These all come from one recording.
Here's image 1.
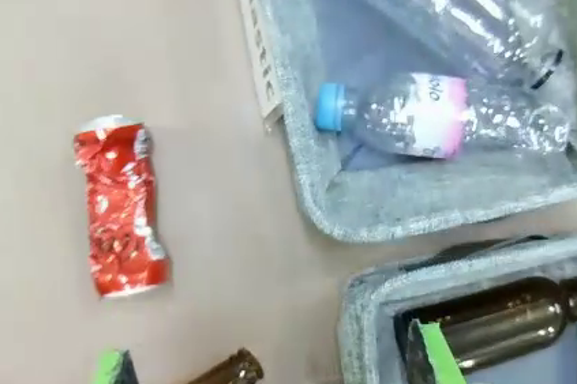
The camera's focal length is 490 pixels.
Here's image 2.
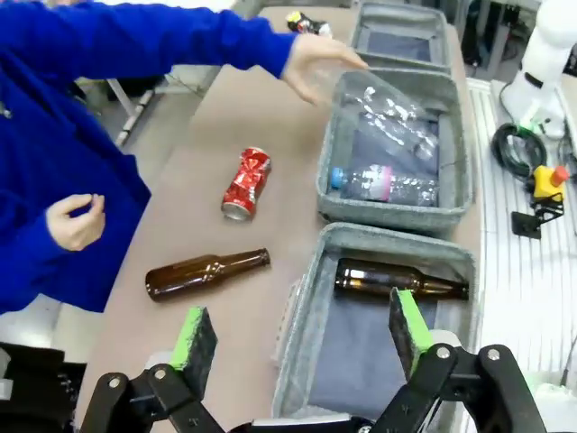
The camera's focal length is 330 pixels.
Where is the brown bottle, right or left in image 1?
right
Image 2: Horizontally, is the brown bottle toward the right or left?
left
